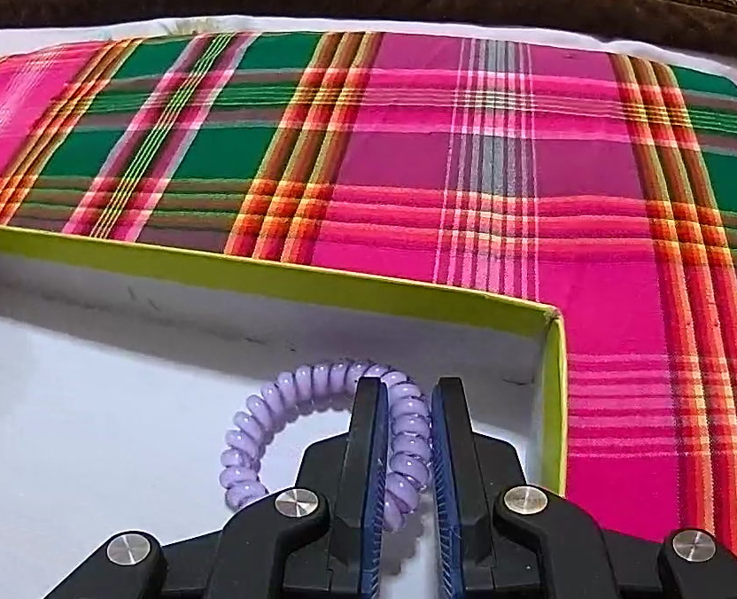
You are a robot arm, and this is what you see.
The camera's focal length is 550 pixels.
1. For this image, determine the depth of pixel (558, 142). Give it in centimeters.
19.1 centimeters
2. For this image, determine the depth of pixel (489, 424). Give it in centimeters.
13.5 centimeters
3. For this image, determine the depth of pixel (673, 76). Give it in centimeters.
20.9 centimeters
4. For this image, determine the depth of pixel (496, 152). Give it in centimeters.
19.2 centimeters
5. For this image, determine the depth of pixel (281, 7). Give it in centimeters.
36.2 centimeters
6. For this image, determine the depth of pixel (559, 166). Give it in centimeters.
18.4 centimeters
